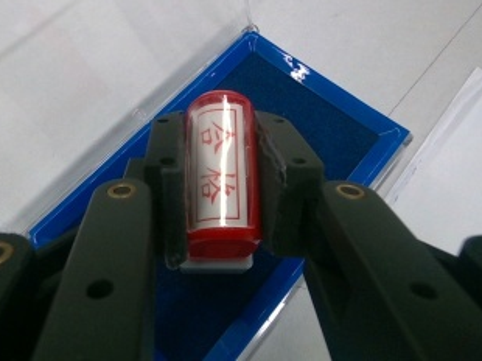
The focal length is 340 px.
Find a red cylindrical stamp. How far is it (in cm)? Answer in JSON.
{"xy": [220, 133], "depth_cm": 10.3}
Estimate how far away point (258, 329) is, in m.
0.11
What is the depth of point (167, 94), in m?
0.17
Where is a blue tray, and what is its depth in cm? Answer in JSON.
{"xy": [213, 310], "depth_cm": 11.4}
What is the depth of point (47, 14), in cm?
18.7
